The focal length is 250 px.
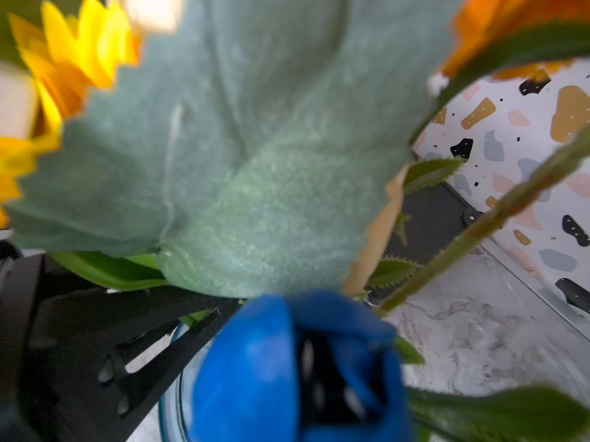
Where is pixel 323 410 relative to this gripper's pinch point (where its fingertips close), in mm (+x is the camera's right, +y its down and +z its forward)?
(7, -9, -38)

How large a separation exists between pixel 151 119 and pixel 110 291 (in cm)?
8.0

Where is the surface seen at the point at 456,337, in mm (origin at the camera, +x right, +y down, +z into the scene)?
(215, 146, 335)

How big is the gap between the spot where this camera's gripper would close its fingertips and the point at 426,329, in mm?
316

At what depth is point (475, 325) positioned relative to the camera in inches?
13.51

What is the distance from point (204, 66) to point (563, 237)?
1.611 ft

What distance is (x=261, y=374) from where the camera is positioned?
57 millimetres

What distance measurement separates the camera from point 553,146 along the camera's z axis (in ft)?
1.022

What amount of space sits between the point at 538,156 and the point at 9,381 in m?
0.487

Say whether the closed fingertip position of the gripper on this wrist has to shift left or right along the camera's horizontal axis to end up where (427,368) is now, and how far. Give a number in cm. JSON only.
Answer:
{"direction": "right", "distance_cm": 16.8}

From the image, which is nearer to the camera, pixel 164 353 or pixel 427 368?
pixel 164 353

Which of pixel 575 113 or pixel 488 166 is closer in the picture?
pixel 575 113

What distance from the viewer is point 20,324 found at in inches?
2.97

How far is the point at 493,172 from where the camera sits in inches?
15.00

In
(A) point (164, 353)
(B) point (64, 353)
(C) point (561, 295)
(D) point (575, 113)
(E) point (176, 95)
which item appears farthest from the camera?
(C) point (561, 295)

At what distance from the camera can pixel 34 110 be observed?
0.053 meters

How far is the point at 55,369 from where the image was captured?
0.067 metres

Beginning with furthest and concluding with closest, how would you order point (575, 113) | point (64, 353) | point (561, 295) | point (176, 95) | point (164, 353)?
point (561, 295)
point (575, 113)
point (164, 353)
point (64, 353)
point (176, 95)

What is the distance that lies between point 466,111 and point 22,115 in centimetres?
47.0

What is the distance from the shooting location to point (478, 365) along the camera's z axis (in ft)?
1.044

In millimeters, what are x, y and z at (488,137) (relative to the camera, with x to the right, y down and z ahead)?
(283, -114, 366)

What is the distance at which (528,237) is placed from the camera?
38.3 centimetres

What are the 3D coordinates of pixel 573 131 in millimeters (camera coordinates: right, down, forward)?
(321, -96, 290)

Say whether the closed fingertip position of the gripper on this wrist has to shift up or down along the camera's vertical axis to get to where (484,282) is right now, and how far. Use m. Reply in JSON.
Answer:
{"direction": "down", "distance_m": 0.035}

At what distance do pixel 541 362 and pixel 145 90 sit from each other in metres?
0.476

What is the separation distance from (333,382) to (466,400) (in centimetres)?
4.0

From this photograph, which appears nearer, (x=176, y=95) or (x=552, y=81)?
(x=176, y=95)
